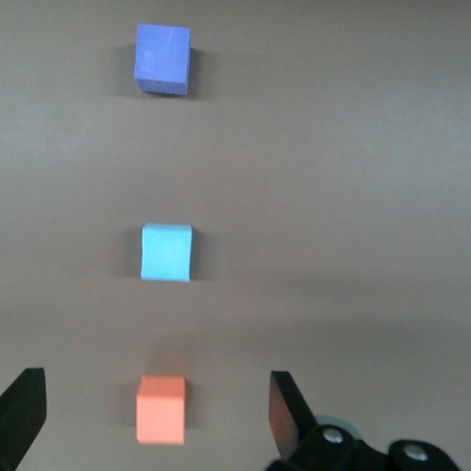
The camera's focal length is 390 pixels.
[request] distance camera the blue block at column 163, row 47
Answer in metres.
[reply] 0.434 m
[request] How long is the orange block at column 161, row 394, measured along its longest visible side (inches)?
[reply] 3.4 in
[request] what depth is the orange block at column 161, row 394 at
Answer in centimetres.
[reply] 50.8 cm
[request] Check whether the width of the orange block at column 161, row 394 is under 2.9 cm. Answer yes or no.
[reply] No
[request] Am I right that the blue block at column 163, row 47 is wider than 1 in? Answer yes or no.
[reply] Yes
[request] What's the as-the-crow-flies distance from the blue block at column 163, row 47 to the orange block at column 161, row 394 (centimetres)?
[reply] 43.0 cm
